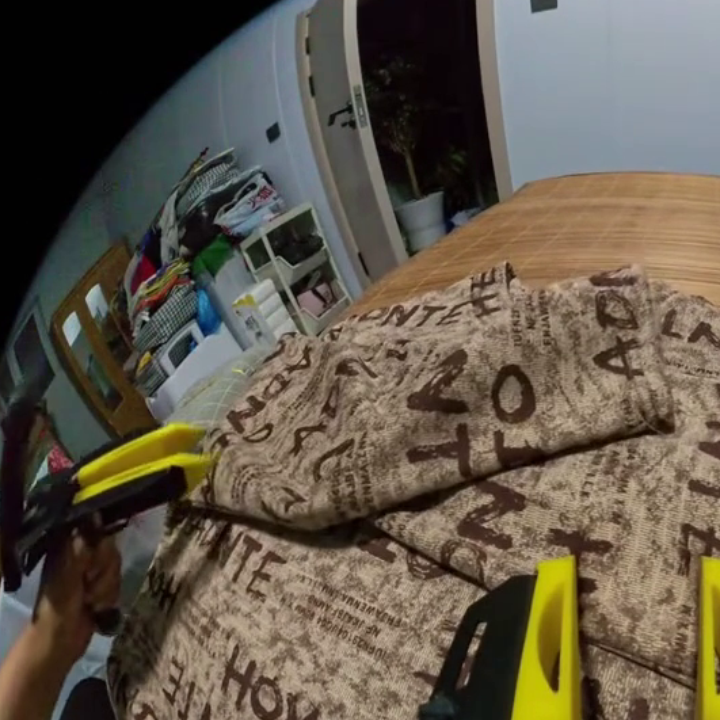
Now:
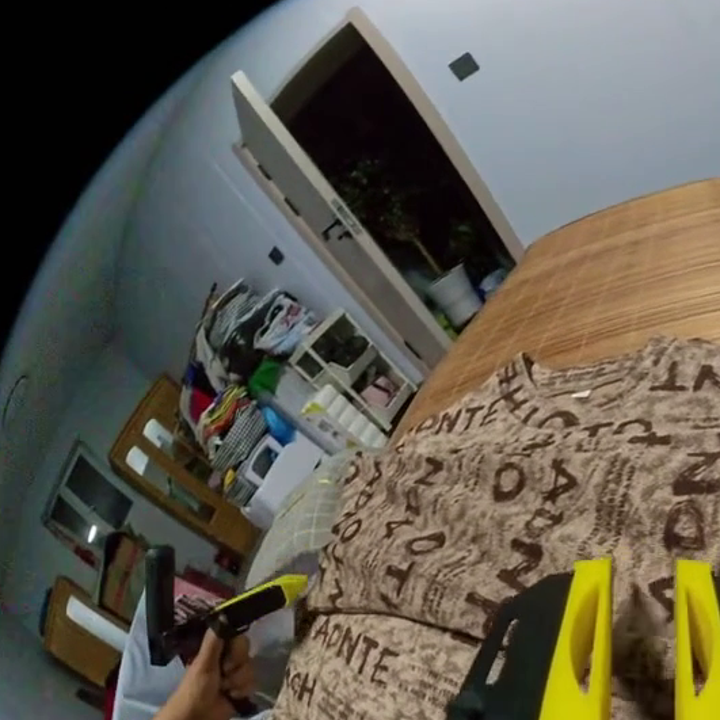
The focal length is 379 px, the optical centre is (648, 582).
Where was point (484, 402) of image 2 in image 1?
[448, 302]
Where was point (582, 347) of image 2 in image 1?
[568, 278]
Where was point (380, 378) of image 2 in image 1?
[321, 285]
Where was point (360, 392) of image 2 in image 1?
[296, 295]
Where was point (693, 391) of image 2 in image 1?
[688, 341]
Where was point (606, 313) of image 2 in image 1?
[600, 256]
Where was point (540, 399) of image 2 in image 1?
[514, 311]
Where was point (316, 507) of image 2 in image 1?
[222, 397]
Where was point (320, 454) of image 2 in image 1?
[238, 351]
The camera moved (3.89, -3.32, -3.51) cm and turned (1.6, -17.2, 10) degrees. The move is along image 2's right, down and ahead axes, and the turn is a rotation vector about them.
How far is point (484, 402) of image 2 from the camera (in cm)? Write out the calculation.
Match in image 1: (448, 302)
Lens distortion: too large to triangulate
Estimated depth ≈ 38.2 cm
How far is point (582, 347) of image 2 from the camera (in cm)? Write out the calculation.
Match in image 1: (568, 278)
Lens distortion: too large to triangulate
Estimated depth ≈ 38.6 cm
